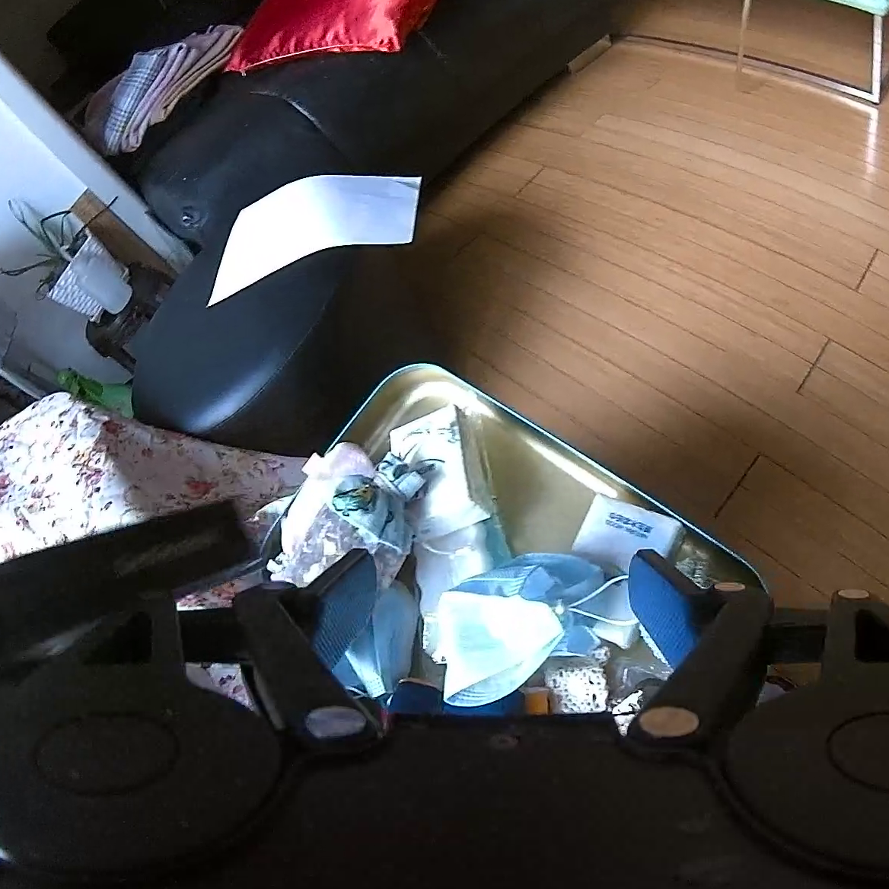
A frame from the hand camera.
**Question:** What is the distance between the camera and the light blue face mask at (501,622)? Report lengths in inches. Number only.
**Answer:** 9.7

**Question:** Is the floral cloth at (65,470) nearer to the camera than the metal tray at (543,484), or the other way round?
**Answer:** metal tray

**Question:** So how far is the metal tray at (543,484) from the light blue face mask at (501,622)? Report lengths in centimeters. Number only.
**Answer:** 11.1

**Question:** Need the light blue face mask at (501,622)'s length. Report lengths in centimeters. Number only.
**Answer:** 8.5

